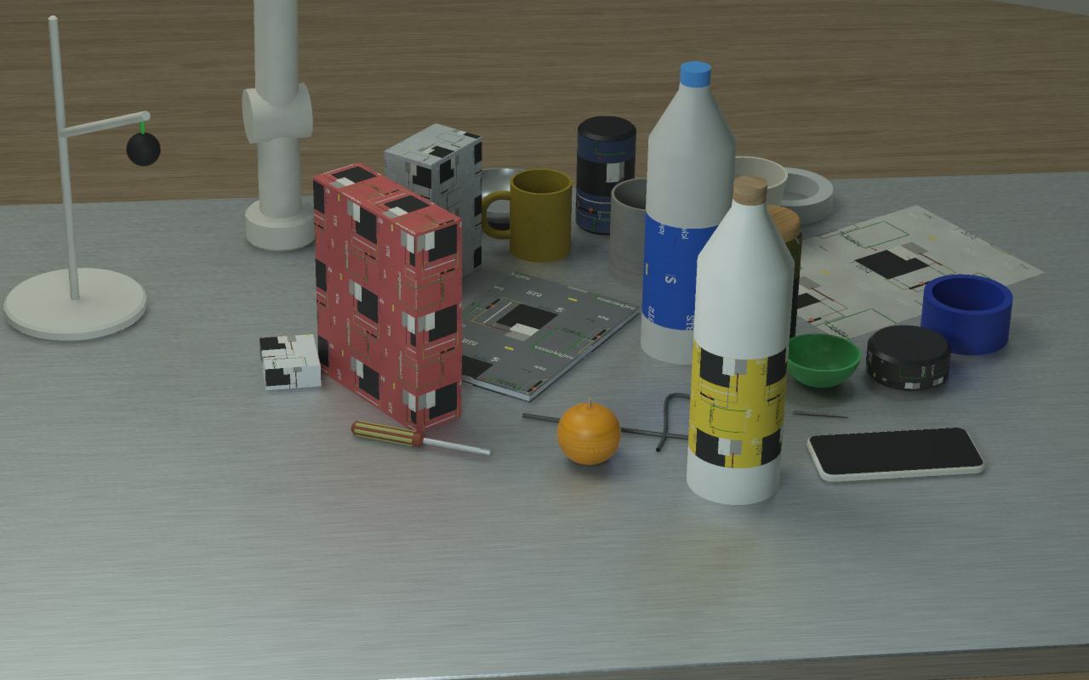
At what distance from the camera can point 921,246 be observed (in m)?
2.869

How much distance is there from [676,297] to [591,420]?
23.0cm

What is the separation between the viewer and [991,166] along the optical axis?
5026mm

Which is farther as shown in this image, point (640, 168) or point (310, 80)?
point (310, 80)

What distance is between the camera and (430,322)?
7.986 ft

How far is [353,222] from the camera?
245.4 centimetres

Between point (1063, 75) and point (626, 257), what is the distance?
2.927 m

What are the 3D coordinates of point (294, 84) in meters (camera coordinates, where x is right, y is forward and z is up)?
(-0.271, 2.759, 0.278)

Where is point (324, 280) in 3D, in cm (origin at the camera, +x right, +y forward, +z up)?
(-21.9, 252.9, 5.9)

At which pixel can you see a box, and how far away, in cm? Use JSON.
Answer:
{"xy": [290, 362], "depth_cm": 255.1}

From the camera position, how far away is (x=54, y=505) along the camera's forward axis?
7.725ft

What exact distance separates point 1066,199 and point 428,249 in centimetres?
93.8

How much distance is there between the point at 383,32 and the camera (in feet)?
18.404

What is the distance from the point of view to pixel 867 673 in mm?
2171

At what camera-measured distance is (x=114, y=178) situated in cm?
491.0

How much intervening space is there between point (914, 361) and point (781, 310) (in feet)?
1.019

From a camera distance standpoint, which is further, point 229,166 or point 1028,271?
point 229,166

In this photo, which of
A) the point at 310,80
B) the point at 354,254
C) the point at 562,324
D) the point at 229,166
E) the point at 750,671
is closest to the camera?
the point at 750,671
